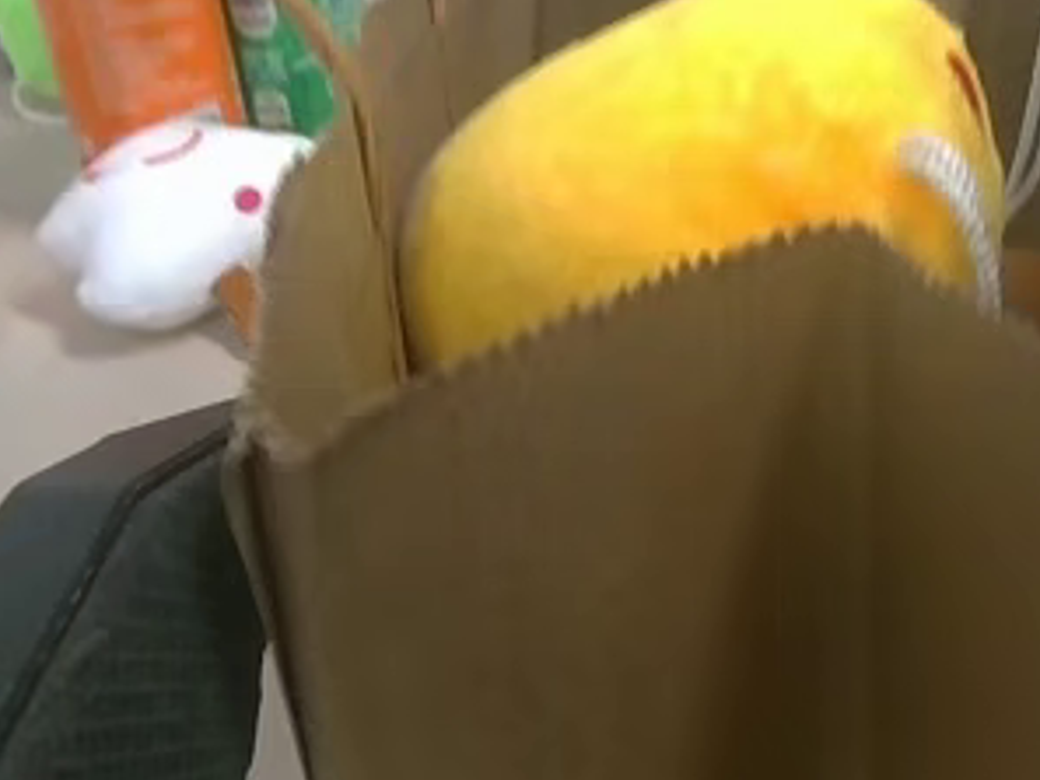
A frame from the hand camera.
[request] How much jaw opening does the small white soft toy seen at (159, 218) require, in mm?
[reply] 74 mm
